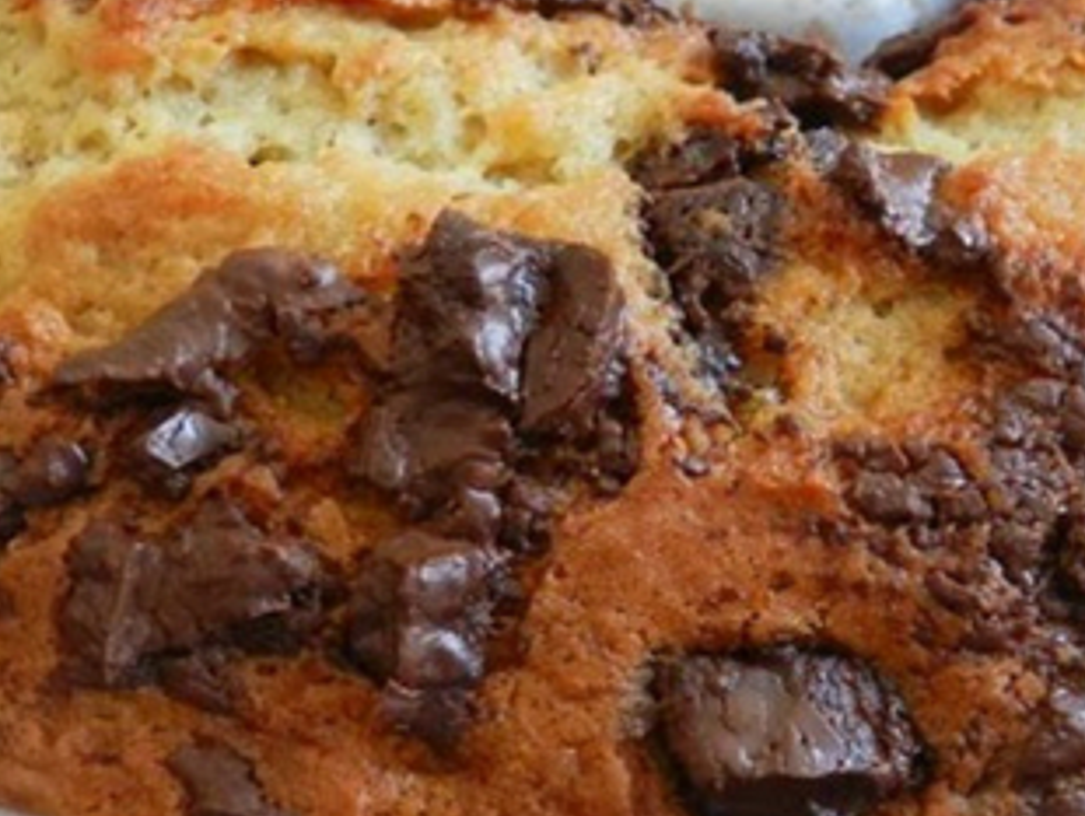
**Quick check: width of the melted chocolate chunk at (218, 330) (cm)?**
approx. 1.0 centimetres

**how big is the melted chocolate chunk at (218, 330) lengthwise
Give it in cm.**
approx. 2.4 centimetres

